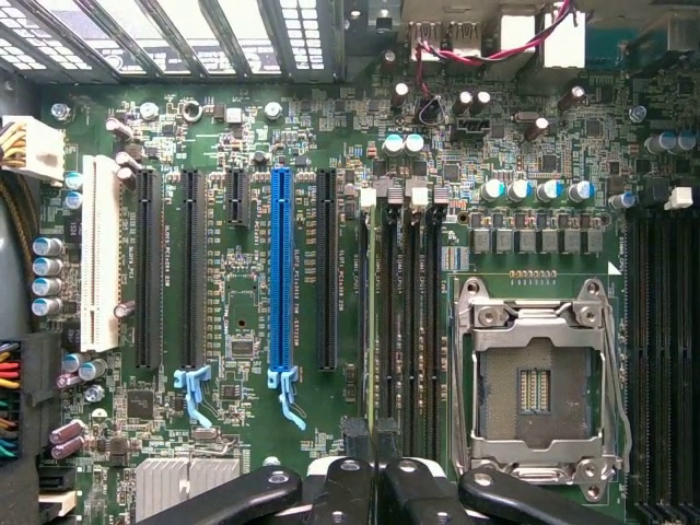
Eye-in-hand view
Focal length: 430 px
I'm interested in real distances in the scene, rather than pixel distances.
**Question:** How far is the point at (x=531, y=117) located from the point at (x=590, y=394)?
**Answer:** 133 millimetres

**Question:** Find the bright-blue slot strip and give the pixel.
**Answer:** (x=282, y=273)

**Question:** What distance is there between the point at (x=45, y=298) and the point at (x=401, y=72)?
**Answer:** 197 millimetres

